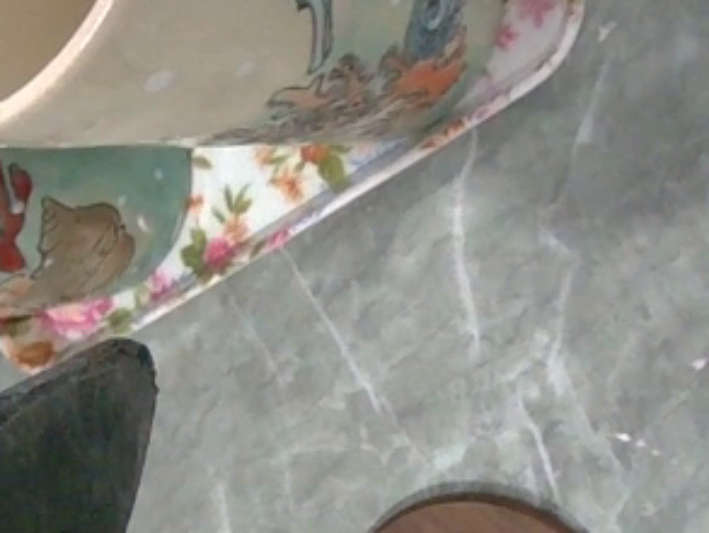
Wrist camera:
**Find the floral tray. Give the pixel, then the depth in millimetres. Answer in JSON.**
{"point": [526, 15], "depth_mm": 260}

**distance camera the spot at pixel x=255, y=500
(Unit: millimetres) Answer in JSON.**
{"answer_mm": 312}

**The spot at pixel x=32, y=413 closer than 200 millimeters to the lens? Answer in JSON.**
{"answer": true}

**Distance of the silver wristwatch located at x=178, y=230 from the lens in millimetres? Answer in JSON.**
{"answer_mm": null}

